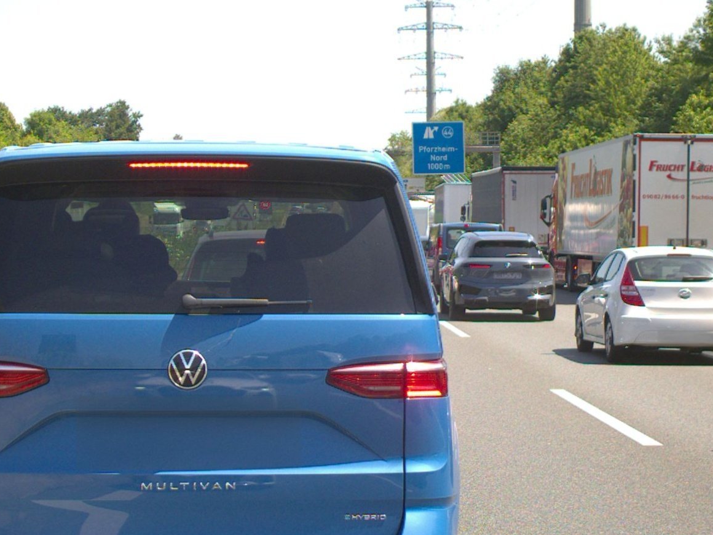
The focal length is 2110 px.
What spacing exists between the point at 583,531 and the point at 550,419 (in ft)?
22.9

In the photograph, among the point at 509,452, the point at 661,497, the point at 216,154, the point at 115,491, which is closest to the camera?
the point at 115,491

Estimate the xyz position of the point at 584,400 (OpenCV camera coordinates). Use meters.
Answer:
(2.23, 1.29, 20.78)

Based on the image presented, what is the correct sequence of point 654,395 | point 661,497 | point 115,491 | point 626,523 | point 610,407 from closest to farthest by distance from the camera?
point 115,491
point 626,523
point 661,497
point 610,407
point 654,395

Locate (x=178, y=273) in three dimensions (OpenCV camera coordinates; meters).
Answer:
(-0.59, 0.02, 6.98)

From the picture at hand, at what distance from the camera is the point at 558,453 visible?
15670mm

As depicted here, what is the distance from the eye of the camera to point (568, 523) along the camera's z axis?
11734mm

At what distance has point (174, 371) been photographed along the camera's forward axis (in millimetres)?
6821

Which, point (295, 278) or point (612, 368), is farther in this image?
point (612, 368)

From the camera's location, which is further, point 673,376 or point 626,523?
point 673,376

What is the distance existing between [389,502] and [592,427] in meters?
11.2

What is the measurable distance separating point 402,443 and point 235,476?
56 centimetres

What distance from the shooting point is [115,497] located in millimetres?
6907

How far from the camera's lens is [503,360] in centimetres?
2733

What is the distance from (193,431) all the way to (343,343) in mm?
583

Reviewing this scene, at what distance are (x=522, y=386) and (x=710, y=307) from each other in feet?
14.7

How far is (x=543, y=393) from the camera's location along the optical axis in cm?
2173

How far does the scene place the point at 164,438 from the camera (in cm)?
696

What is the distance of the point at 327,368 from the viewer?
6969mm

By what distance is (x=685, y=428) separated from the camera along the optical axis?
17.8 m

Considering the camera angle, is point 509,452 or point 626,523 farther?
point 509,452

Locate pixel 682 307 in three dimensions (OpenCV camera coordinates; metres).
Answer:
(4.03, 0.49, 26.21)

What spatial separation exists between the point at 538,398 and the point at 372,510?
549 inches
